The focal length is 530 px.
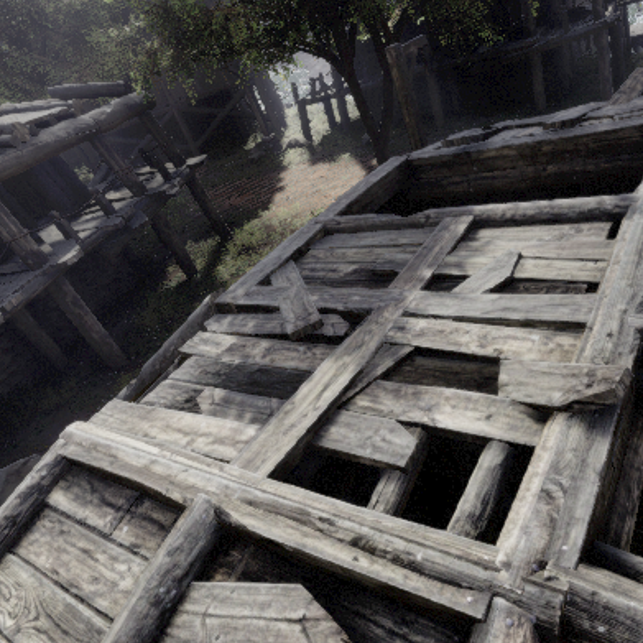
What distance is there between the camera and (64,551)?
4.56 meters

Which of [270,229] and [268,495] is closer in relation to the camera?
[268,495]

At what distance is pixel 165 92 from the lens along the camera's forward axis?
2858 centimetres

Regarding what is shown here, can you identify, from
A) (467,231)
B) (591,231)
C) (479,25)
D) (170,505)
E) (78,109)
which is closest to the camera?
(170,505)

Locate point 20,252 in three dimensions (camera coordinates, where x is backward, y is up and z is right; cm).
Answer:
(-1174, 144, -615)

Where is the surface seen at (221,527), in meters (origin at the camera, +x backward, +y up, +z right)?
(-3.82, -1.44, -0.68)

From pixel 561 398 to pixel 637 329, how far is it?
991mm

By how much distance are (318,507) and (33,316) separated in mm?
13061

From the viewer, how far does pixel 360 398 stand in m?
4.41

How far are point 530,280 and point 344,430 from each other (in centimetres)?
236

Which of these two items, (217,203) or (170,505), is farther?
(217,203)

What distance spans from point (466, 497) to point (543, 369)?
112 centimetres

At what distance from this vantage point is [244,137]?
31.7 m

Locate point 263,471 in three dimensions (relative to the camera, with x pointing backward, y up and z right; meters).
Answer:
(-3.93, -1.09, -0.40)

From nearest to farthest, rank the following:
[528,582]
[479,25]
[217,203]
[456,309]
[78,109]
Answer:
1. [528,582]
2. [456,309]
3. [78,109]
4. [479,25]
5. [217,203]

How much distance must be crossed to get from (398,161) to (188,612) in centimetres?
787

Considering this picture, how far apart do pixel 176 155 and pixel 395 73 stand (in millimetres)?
8401

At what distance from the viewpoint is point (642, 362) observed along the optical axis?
375cm

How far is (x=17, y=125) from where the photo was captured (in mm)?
12407

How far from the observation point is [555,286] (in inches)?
185

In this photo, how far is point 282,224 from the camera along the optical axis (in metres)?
18.2

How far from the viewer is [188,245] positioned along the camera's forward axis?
19.1 metres

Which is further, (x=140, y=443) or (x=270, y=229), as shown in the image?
(x=270, y=229)
